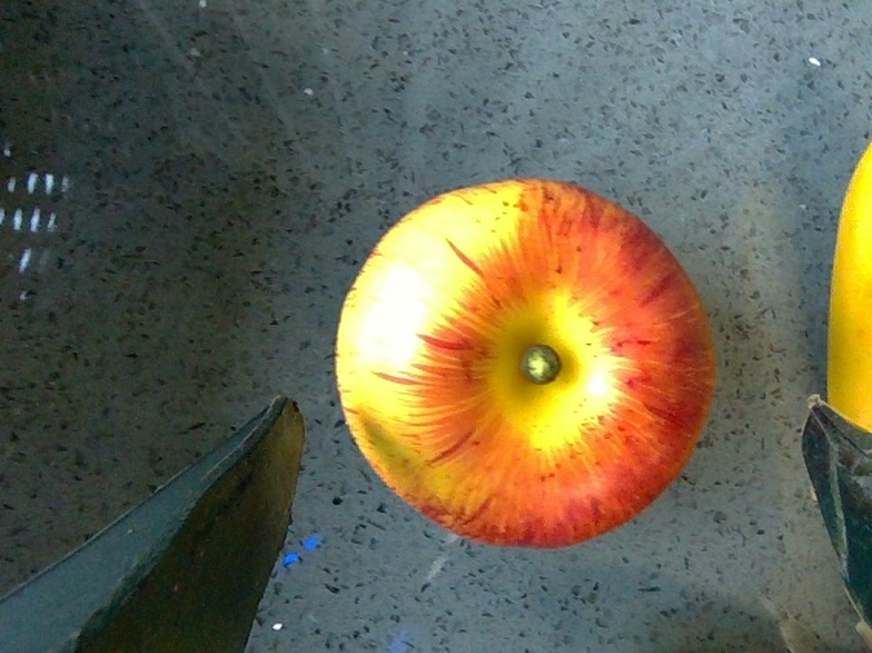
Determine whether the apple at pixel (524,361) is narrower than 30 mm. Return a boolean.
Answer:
False
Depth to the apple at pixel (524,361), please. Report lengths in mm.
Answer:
106
